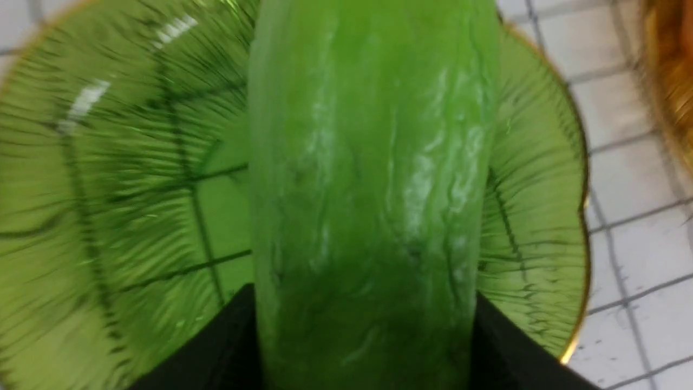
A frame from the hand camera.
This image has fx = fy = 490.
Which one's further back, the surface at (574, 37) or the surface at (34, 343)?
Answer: The surface at (574, 37).
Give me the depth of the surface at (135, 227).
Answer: 22.5 cm.
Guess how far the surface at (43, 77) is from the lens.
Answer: 20.2 cm.
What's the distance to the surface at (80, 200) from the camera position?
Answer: 21.5 cm.
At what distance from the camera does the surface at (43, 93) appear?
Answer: 20.3 cm.
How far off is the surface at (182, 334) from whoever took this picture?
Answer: 22.3 cm.
